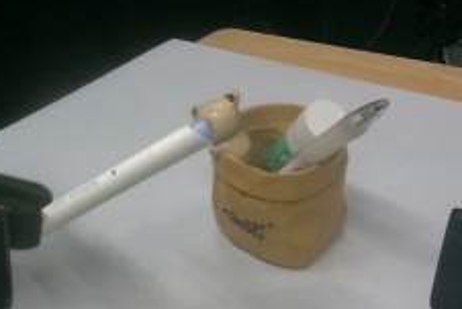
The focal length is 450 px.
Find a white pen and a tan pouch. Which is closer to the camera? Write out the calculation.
White pen: pixel (348, 127), depth ≈ 19.8 cm
Tan pouch: pixel (279, 209), depth ≈ 24.6 cm
Compare the depths: 19.8 < 24.6
Answer: white pen
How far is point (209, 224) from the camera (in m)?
0.324
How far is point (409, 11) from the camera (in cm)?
137.2
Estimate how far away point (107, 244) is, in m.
0.331
